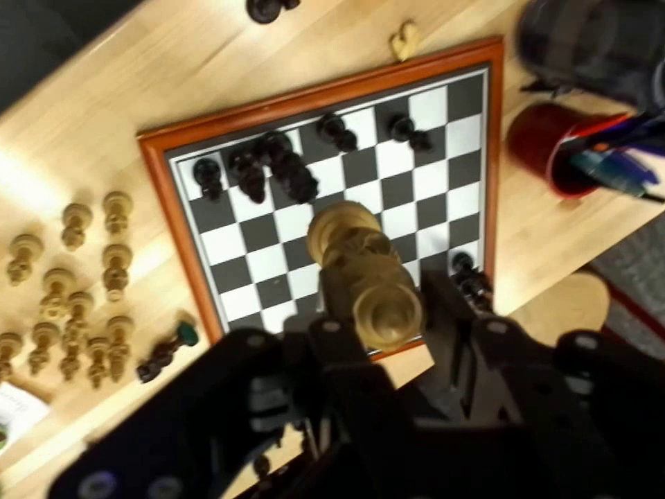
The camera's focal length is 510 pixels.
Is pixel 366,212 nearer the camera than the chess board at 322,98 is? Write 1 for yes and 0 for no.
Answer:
1
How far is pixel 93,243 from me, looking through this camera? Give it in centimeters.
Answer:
Approximately 50.0 centimeters.
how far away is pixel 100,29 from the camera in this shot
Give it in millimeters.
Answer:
Approximately 1290 millimeters.
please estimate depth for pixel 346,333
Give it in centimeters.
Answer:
Approximately 12.5 centimeters.
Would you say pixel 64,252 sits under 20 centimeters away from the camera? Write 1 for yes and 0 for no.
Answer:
0
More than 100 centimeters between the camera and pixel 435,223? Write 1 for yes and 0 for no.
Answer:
0
